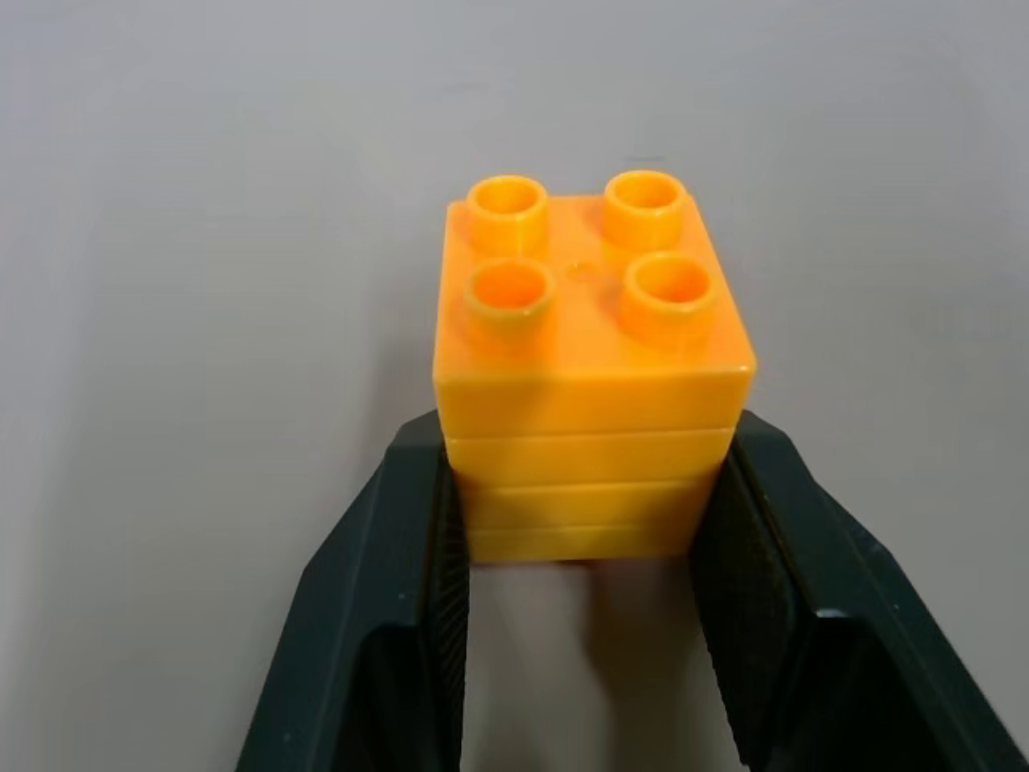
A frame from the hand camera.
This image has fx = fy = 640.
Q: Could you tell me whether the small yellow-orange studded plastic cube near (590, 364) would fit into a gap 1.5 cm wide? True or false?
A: False
